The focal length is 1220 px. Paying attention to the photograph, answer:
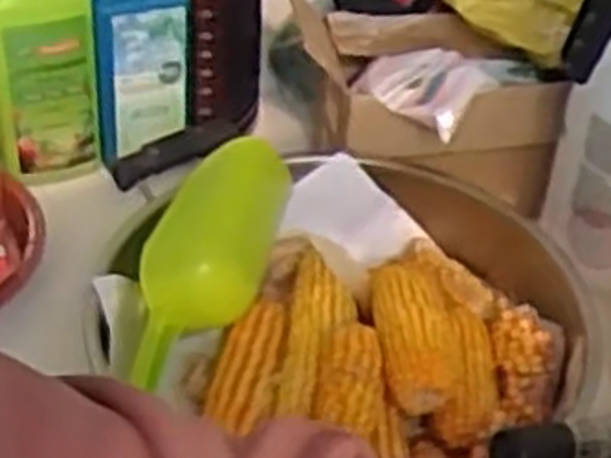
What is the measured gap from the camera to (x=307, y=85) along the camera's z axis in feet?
3.298

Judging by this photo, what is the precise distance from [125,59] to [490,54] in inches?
10.76

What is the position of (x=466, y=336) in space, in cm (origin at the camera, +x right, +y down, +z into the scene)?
(10.6, 7.0, 79.3)

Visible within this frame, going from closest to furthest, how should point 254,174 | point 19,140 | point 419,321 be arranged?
point 419,321
point 254,174
point 19,140

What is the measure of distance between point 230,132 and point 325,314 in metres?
0.163

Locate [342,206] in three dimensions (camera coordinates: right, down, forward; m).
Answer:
(0.027, -0.017, 0.896)

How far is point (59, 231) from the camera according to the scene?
97.2 cm

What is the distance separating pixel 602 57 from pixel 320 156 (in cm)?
21.4

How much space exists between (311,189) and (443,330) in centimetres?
18.9

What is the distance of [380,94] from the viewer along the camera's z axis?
2.848ft

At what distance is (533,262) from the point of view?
887 mm

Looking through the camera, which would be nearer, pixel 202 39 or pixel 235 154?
pixel 235 154

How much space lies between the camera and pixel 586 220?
85.6cm

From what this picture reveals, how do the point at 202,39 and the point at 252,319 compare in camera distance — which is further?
the point at 202,39

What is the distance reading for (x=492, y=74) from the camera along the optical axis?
0.886 metres

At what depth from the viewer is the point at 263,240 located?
0.806 metres

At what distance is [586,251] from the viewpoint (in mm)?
866

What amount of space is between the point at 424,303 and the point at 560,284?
0.166m

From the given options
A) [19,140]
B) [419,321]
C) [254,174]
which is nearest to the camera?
[419,321]

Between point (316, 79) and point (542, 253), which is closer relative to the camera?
point (542, 253)

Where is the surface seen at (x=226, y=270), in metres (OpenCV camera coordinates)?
(-0.051, 0.027, 0.788)

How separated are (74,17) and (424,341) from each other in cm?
36.1

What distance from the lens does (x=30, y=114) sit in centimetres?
93.4
